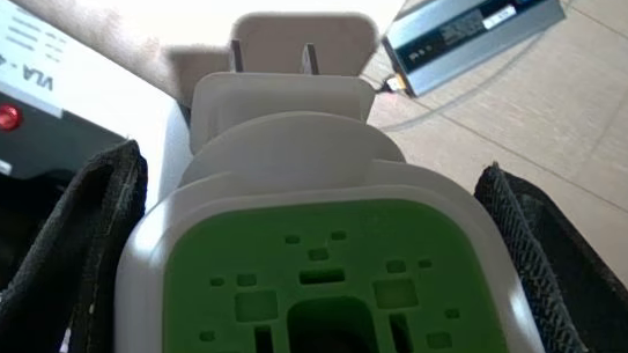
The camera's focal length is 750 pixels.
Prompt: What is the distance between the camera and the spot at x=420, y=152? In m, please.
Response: Around 1.051m.

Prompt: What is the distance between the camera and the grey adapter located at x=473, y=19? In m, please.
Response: Around 0.947m.

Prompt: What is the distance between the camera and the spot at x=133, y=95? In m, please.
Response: Around 0.756m.

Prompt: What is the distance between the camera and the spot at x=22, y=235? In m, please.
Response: Around 0.796m.

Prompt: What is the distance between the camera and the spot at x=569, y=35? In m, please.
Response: Around 1.031m.

